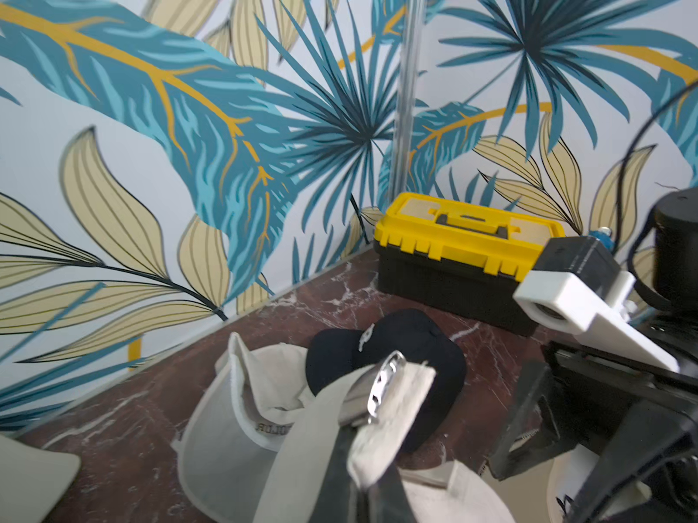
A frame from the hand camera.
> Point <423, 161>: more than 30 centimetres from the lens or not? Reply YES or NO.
YES
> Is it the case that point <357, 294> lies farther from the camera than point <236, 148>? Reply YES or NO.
YES
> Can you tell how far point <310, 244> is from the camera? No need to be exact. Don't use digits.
seventy-two centimetres
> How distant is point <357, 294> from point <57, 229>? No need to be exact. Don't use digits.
forty-nine centimetres
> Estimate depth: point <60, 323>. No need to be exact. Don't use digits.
forty-three centimetres
